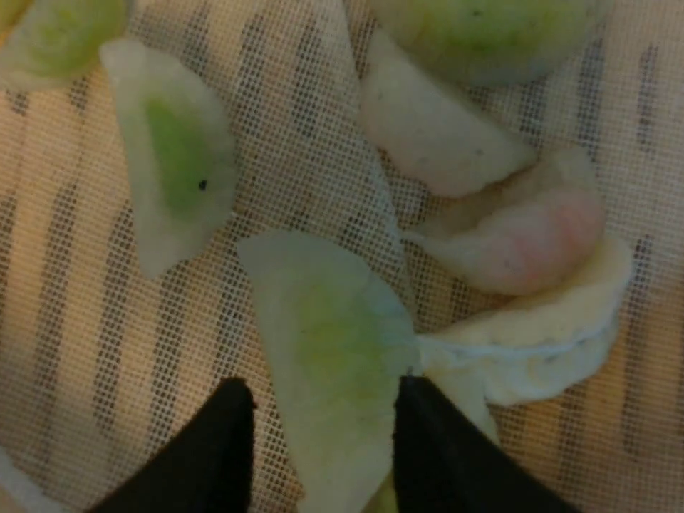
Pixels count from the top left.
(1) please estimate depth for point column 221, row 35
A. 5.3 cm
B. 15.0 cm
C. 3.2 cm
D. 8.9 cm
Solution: B
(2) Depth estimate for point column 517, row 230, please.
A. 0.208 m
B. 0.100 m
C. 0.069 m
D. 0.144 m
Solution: D
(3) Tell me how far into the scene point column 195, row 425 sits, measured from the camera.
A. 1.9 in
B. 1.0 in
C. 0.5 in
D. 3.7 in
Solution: D
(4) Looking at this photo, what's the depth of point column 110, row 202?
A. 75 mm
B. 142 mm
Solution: B
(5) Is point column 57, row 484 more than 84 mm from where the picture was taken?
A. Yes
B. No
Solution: A
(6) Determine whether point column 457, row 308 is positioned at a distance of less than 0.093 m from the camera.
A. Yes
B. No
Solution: B
